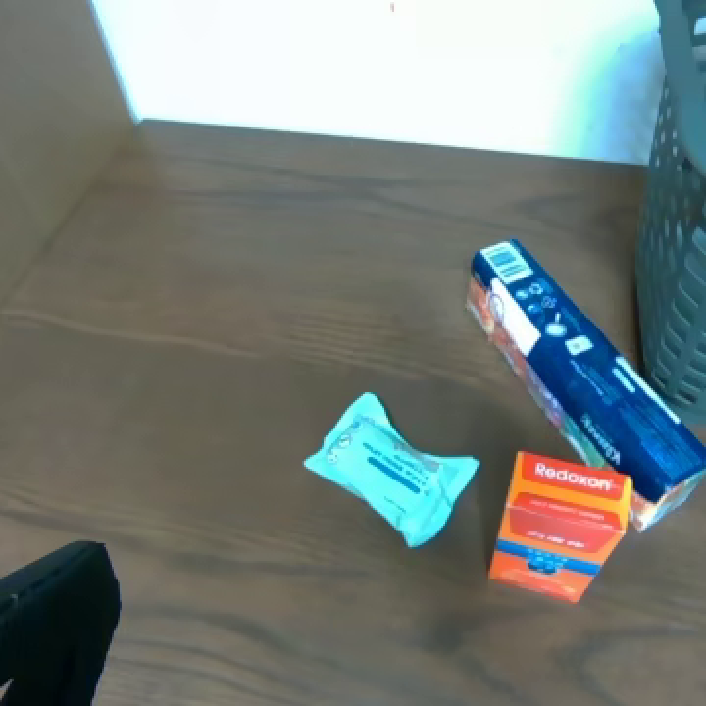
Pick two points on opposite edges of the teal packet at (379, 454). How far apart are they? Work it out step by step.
Real span ≈ 12.0 cm
Opposite edges: (337, 422), (452, 510)
Apparent span = √((452 − 337)² + (510 − 422)²) = 145 px
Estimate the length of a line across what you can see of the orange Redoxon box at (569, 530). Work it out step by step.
Real span ≈ 6.7 cm
Opposite edges: (503, 515), (617, 542)
Apparent span = √((617 − 503)² + (542 − 515)²) = 117 px
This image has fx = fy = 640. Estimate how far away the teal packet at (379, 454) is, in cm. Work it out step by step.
Distance = focal length × real span ÷ apparent span = 640 × 12.0 ÷ 145 = 53.0 cm
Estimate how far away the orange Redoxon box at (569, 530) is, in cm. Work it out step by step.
Distance = focal length × real span ÷ apparent span = 640 × 6.7 ÷ 117 = 36.6 cm
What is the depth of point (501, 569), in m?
0.463
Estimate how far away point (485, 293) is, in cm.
58.3
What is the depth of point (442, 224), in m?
0.711
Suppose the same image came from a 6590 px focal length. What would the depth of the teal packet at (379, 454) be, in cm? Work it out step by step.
Distance = focal length × real span ÷ apparent span = 6590 × 12.0 ÷ 145 = 545.4 cm
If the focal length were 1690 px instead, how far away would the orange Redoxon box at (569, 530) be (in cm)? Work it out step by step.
Distance = focal length × real span ÷ apparent span = 1690 × 6.7 ÷ 117 = 96.8 cm
